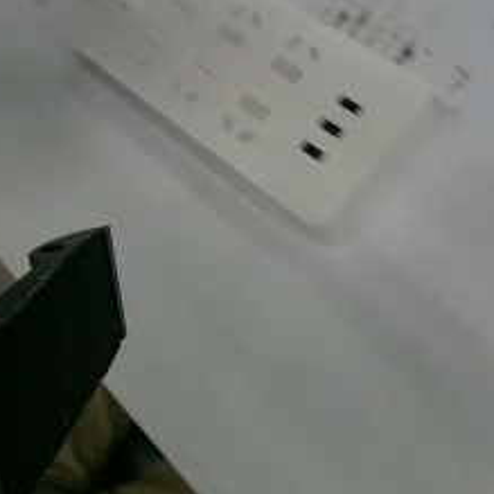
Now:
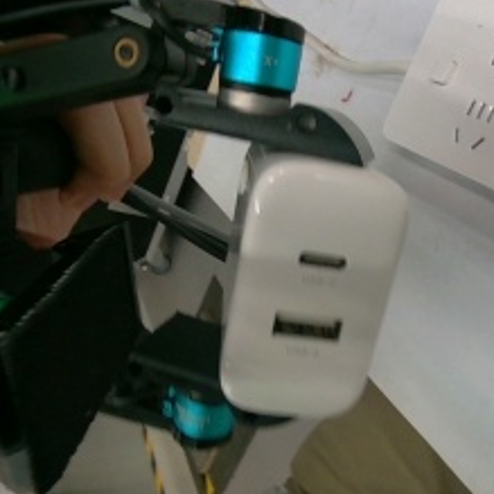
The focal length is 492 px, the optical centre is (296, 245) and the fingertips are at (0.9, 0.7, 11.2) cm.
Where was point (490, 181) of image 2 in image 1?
[145, 94]
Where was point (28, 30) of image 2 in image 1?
out of view
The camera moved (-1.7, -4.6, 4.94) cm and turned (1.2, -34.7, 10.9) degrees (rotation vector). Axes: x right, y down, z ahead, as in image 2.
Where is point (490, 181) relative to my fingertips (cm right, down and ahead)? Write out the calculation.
In image 1: (145, 94)
Lens distortion: small
Corrected for the turn = (145, 94) rotated by (-1.2, 34.7, -10.9) degrees = (425, 109)
Disparity in y = 109 - 181 = -72 px
Pixels from centre = 109 - 245 = -136 px
Depth = (focal length · move down - pixels from centre · move ahead) / disparity = (492 · (-4.6) - (-136) · 4.94) / (-72) = (-2263.2 - (-671.84)) / (-72) = -1591.36 / (-72) = 22.1 cm
Right of the camera = (x - centre x) · depth / focal length = (490 - 296) · 22.1 / 492 = 8.7 cm
Down from the camera = (y - centre y) · depth / focal length = (181 - 245) · 22.1 / 492 = -2.9 cm
Offset = (right, down, depth) - fingertips = (8.7, -2.9, 22.1) - (0.9, 0.7, 11.2) = (7.8, -3.6, 10.9) cm
Would the fingertips close on that exact spot? no
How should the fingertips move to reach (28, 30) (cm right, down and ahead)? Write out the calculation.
In image 1: out of view, so can't triangulate
Estimated depth ≈ 9.2 cm
Right of the camera = (x - centre x) · depth / focal length = (28 - 296) · 9.2 / 492 = -5.0 cm
Down from the camera = (y - centre y) · depth / focal length = (30 - 245) · 9.2 / 492 = -4.0 cm
Offset = (right, down, depth) - fingertips = (-5.0, -4.0, 9.2) - (0.9, 0.7, 11.2) = (-5.9, -4.7, -2.0) cm
Would the fingertips close on that exact spot? no
